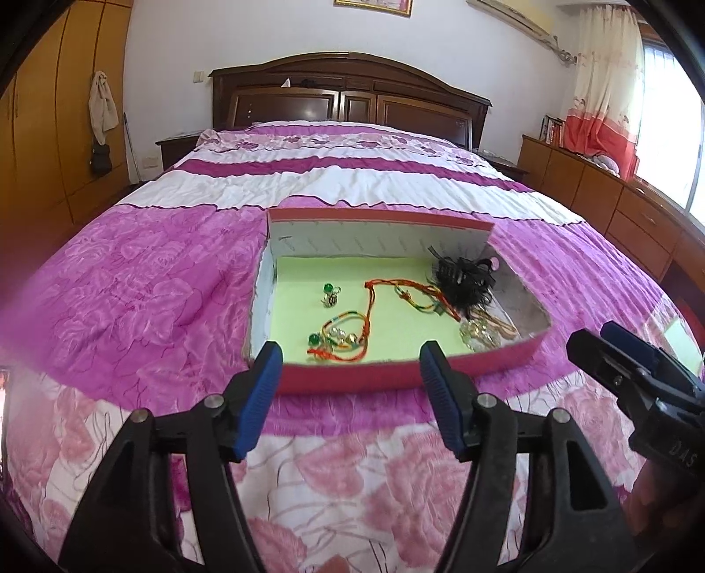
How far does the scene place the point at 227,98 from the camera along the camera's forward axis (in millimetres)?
1418

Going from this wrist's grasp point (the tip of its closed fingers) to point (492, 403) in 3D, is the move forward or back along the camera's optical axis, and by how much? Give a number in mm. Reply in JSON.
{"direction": "back", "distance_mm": 62}

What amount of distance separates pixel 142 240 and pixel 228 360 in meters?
0.30

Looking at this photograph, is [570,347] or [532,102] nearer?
[570,347]

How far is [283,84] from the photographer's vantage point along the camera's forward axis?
143.0cm

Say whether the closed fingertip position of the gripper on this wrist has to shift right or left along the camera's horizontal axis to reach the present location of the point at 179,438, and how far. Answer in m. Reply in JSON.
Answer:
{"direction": "left", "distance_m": 0.049}

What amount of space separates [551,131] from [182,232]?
270.9cm

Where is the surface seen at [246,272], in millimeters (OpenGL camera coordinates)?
(-119, 11, -303)

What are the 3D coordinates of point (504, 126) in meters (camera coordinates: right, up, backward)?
(1.315, 1.302, -1.722)

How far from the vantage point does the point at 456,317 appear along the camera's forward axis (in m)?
0.28

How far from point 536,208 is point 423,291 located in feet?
2.38

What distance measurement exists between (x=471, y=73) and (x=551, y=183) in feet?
3.42

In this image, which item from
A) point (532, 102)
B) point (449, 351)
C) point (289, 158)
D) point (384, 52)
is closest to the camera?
point (449, 351)

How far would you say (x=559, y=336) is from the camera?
0.841ft

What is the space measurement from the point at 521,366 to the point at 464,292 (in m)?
0.11

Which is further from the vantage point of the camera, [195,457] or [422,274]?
[422,274]

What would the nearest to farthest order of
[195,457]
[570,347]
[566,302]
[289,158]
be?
[195,457] → [570,347] → [566,302] → [289,158]

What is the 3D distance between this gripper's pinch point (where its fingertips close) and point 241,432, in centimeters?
7.2

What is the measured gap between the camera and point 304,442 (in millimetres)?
165

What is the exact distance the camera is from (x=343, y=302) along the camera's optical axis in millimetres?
288

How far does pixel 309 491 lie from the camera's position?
13.6cm

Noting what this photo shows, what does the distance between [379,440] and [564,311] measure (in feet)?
1.05

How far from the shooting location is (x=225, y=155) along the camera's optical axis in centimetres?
89.8

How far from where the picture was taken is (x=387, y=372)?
0.596 ft

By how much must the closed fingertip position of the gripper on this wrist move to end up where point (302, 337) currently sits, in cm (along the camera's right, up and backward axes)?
(-4.2, -1.7, -11.4)

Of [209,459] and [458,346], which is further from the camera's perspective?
[458,346]

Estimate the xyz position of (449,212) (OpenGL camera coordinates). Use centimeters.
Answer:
(21.4, 14.6, -53.1)
